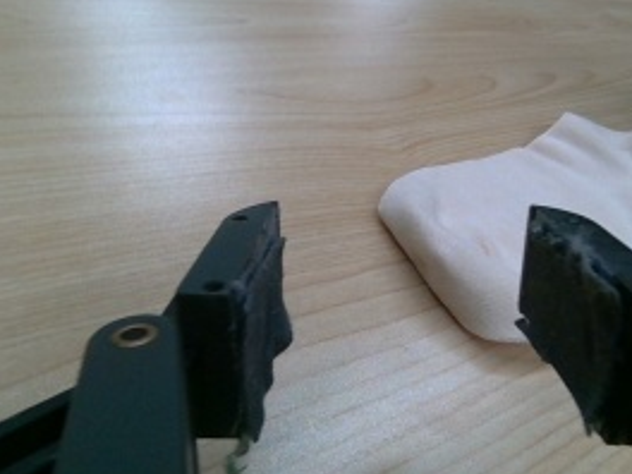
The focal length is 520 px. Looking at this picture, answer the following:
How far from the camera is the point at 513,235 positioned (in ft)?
0.594

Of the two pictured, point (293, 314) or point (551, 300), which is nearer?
point (551, 300)

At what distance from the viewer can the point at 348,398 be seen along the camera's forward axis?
12.9cm

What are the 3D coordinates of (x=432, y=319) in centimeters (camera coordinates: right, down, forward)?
(3.4, 2.4, 15.1)

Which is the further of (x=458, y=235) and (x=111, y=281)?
(x=458, y=235)

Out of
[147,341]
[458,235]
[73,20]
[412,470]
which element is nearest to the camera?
[147,341]

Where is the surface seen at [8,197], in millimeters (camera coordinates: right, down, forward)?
(-86, -11, 151)

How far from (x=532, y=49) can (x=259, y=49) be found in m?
0.178

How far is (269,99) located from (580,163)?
138 millimetres

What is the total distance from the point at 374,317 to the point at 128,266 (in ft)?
0.226

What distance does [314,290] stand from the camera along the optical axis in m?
0.150

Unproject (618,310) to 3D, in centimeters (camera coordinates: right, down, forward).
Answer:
(4.2, 1.0, 7.0)

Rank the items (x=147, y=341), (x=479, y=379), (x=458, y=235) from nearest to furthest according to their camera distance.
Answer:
(x=147, y=341) → (x=479, y=379) → (x=458, y=235)

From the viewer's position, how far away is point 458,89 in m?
0.253

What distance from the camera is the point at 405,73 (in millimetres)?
253

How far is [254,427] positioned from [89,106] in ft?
0.476

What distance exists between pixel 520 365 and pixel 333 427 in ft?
0.198

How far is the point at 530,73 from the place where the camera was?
28.6 cm

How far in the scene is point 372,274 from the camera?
0.159 meters

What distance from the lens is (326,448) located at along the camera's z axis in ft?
0.393

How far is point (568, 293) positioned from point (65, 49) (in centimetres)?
20.1

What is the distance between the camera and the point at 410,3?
31.5cm

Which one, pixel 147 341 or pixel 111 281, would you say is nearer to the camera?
pixel 147 341
